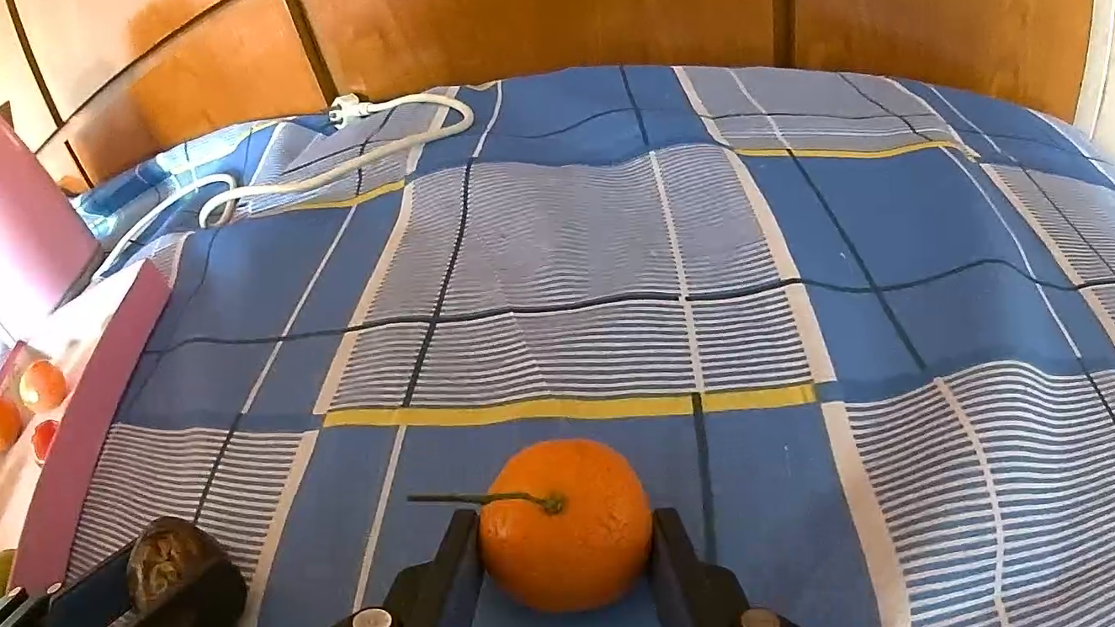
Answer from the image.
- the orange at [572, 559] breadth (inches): 1.4
